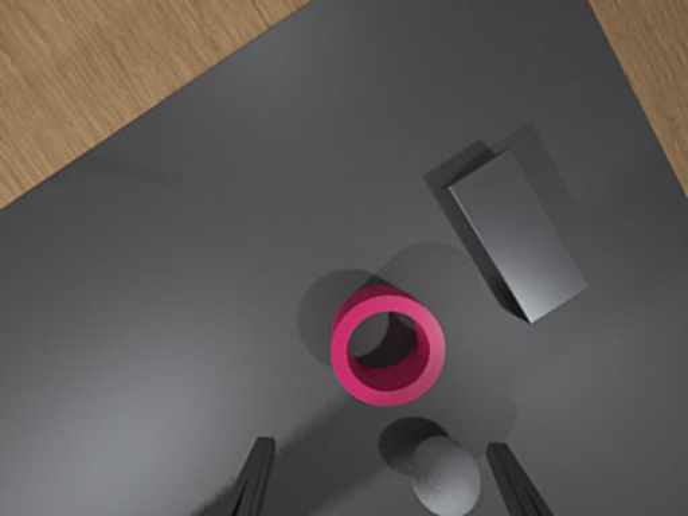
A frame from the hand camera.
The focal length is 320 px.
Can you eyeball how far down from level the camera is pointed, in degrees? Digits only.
84
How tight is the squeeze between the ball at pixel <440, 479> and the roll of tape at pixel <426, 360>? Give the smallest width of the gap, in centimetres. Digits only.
6.1
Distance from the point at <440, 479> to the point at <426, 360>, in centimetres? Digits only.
10.7
